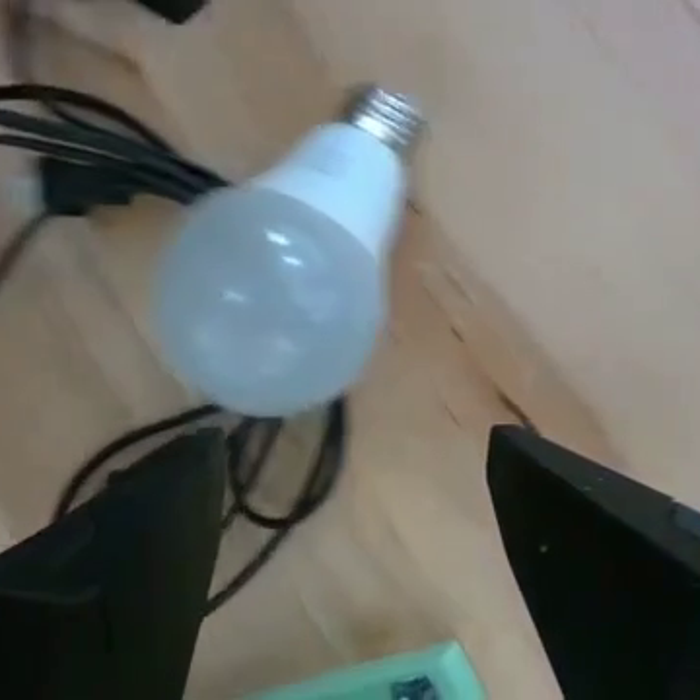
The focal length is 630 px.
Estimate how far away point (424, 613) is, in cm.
19.2
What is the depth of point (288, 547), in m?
0.203
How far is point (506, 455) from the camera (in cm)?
9.9
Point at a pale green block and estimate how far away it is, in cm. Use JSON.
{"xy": [444, 664], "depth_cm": 18.4}
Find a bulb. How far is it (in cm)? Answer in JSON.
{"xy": [271, 275], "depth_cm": 14.1}
